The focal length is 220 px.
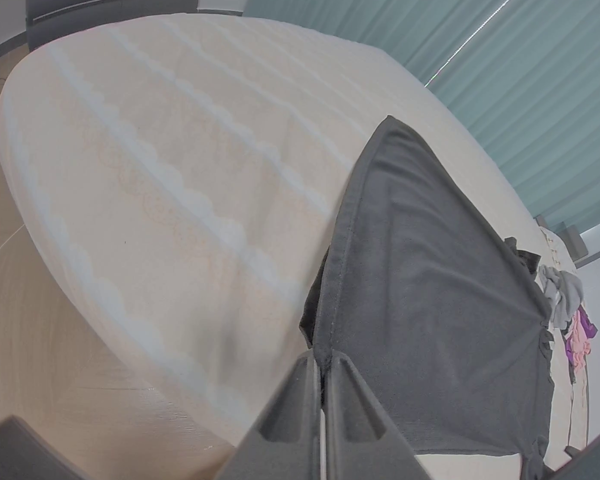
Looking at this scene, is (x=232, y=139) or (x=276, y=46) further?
(x=276, y=46)

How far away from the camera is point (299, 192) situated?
17.8 centimetres

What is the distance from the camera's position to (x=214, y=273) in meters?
0.12

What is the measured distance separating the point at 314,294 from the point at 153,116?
185 mm

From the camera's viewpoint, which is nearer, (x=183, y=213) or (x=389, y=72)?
(x=183, y=213)

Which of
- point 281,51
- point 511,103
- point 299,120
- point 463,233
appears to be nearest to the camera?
point 299,120

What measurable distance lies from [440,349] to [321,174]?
193 millimetres

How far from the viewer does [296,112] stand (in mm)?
229

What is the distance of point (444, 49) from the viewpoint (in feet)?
3.11

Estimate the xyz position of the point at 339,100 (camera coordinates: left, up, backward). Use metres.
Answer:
(-0.055, 0.207, -0.295)

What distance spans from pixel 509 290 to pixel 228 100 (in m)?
0.47

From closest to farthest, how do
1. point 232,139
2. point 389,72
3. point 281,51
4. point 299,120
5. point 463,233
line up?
point 232,139, point 299,120, point 463,233, point 281,51, point 389,72

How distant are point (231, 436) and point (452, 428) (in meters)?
0.18

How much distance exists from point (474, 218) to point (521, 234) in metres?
0.50

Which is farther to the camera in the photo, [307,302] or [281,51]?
[281,51]

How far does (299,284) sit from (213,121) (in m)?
0.15

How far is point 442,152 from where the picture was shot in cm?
41.3

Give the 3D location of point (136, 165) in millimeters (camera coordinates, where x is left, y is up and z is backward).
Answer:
(111, 50, -129)

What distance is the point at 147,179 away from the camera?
12.9 cm

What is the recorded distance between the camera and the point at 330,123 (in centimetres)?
24.9

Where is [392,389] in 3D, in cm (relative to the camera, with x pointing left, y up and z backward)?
(-6.2, -10.4, -12.8)

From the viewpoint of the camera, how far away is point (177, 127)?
15.4cm

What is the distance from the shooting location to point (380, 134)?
10.36 inches
